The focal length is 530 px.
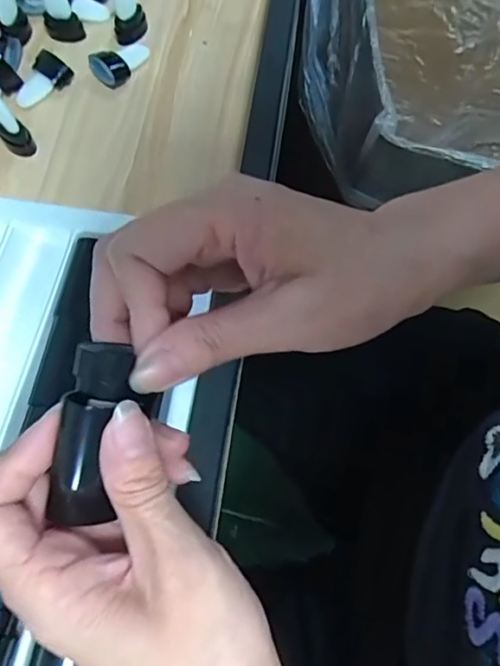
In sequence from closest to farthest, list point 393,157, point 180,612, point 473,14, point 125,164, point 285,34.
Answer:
point 180,612
point 125,164
point 285,34
point 393,157
point 473,14

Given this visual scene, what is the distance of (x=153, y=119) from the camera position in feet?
1.37

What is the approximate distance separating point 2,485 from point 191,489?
13.5 centimetres

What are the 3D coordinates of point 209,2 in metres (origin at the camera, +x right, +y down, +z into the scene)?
(-0.036, -0.298, 0.474)

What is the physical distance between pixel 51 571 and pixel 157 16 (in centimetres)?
46.8

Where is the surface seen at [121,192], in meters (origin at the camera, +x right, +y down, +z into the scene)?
(-0.096, -0.105, 0.395)

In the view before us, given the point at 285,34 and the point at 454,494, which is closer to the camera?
the point at 454,494

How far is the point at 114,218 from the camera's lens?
0.36m

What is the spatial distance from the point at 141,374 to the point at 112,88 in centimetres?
33.6

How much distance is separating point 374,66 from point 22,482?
1.638ft

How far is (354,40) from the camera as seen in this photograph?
57.0cm

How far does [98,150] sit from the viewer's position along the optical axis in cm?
41.1

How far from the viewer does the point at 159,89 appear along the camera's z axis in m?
0.43

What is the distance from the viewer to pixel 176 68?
443 mm

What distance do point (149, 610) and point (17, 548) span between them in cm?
4.7

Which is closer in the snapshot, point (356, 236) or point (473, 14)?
point (356, 236)

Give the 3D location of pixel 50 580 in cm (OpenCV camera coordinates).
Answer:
(-6.3, 7.8, 16.5)

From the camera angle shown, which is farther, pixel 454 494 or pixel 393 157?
pixel 393 157

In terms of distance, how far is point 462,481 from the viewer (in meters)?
0.31

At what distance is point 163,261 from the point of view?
0.607ft

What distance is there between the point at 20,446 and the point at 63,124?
32.1cm

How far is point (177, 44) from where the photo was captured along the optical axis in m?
0.45

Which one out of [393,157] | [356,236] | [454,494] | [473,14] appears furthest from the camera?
[473,14]
